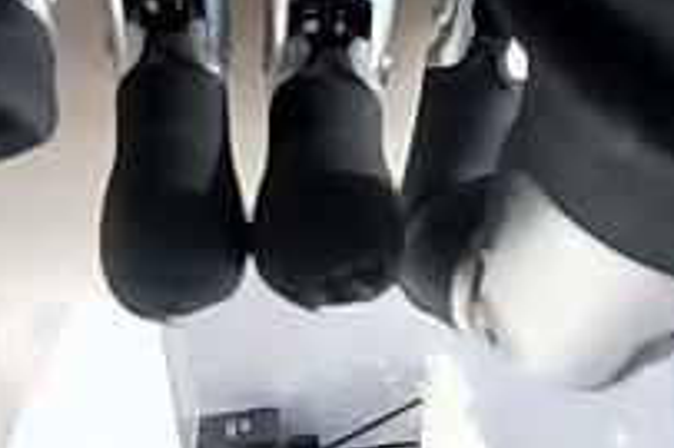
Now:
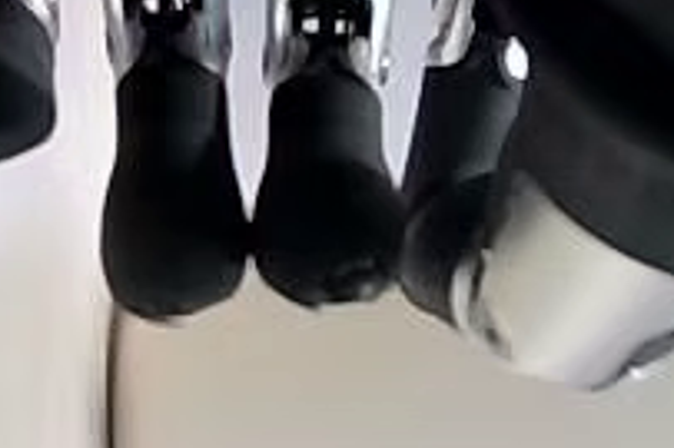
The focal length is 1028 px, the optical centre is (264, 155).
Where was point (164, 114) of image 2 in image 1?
on the gripper
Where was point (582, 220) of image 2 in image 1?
on the gripper
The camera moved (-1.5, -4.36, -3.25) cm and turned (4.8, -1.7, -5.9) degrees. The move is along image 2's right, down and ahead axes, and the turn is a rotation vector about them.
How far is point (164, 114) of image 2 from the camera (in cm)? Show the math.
Match in image 1: it moves with the camera, so can't triangulate
Depth ~ 13.7 cm
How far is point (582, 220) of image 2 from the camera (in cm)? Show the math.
Match in image 1: it moves with the camera, so can't triangulate
Depth ~ 8.6 cm
